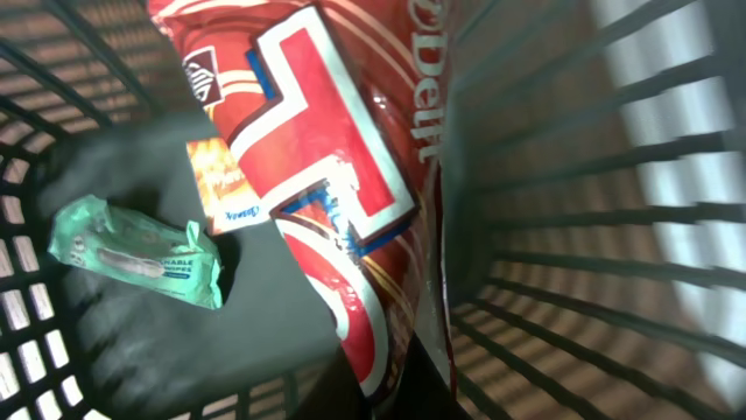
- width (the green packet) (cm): 5
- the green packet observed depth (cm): 26
